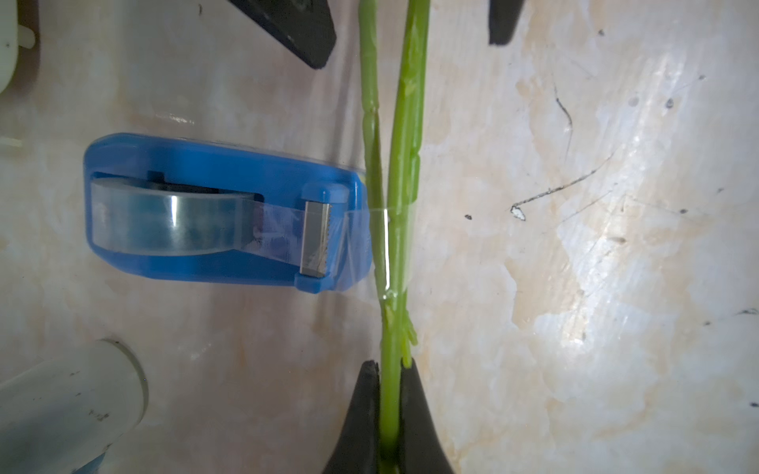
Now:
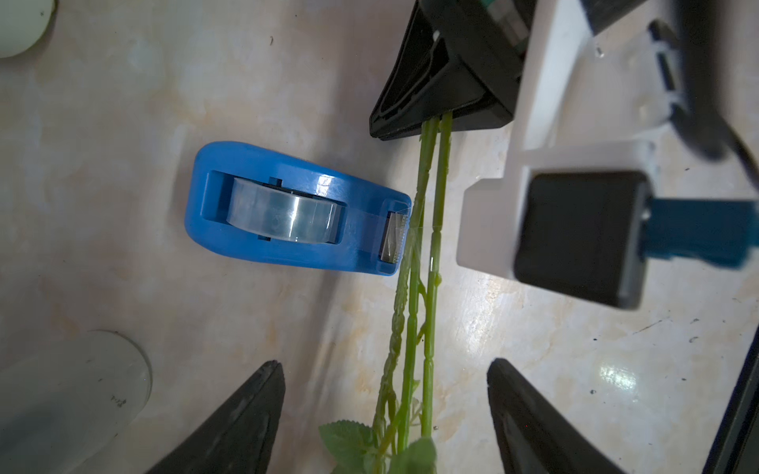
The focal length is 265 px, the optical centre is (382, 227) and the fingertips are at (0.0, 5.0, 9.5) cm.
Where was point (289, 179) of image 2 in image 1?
[174, 171]
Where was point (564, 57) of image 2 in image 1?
out of view
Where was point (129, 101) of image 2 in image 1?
[95, 114]
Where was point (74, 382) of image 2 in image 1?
[52, 396]
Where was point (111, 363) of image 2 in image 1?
[97, 375]
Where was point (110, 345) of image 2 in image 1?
[102, 356]
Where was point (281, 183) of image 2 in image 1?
[163, 177]
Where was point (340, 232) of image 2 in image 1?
[253, 235]
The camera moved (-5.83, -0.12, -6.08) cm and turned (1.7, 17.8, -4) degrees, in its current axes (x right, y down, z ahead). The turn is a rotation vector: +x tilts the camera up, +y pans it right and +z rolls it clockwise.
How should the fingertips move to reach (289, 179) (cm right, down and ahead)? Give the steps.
Match in image 1: (174, 171)
Lens distortion: small
Without the rotation = (174, 171) rotated by (-1.7, -17.8, 4) degrees = (0, 135)
Shift in x = 0 − 289 = -289 px
Pixels from centre = 0 − 382 = -382 px
Depth = (focal length × move right − pixels from centre × move ahead) ÷ shift = (265 × (-5.83) − (-382) × (-6.08)) ÷ (-289) = (-1544.95 − 2322.56) ÷ (-289) = -3867.51 ÷ (-289) = 13.4 cm
Right of the camera ≈ -4.7 cm
Down from the camera ≈ -2.2 cm
From the fingertips = (right, down, depth) − fingertips = (-4.7, -2.2, 13.4) − (0.0, 5.0, 9.5) = (-4.7, -7.2, 3.9) cm
Is that point where the fingertips would close? no
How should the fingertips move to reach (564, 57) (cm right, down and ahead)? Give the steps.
Match in image 1: out of view, so can't triangulate
Depth by eye ≈ 7.9 cm
Right of the camera ≈ 5.5 cm
Down from the camera ≈ -4.8 cm
From the fingertips = (right, down, depth) − fingertips = (5.5, -4.8, 7.9) − (0.0, 5.0, 9.5) = (5.5, -9.8, -1.6) cm
Is that point where the fingertips would close? no
